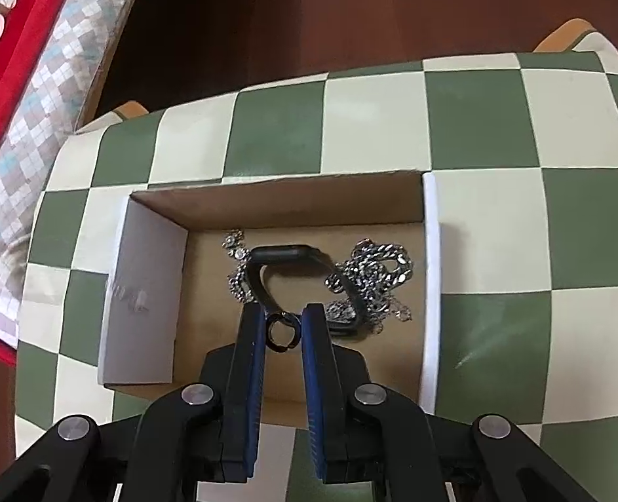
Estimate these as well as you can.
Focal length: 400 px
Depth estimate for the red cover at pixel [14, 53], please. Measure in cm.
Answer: 41.1 cm
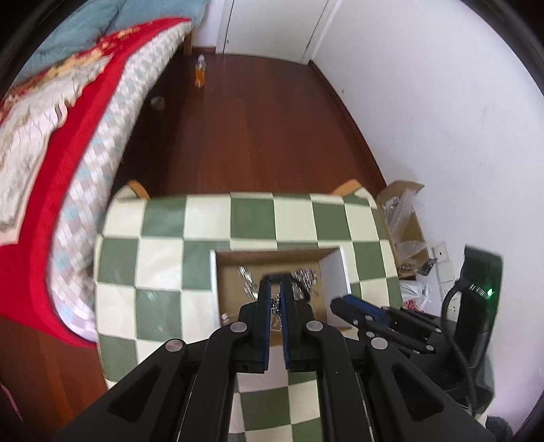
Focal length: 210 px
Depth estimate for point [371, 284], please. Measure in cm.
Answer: 35.9 cm
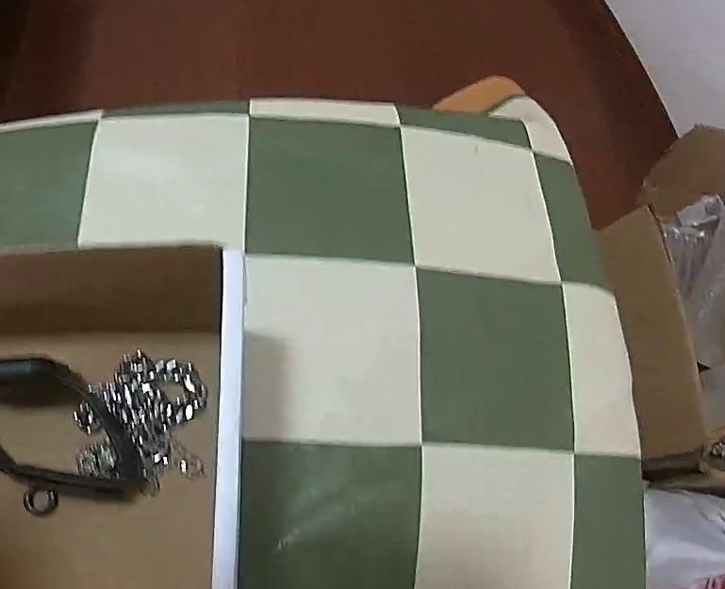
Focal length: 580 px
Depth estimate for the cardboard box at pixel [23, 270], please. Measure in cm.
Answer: 17.2 cm
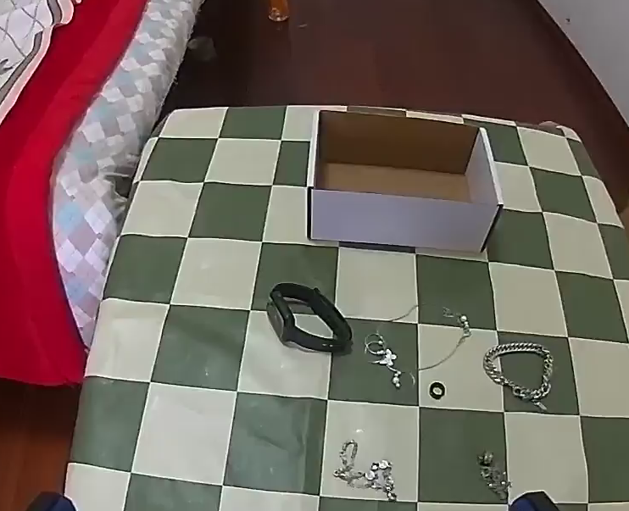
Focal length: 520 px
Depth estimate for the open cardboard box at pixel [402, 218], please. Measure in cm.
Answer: 47.6 cm
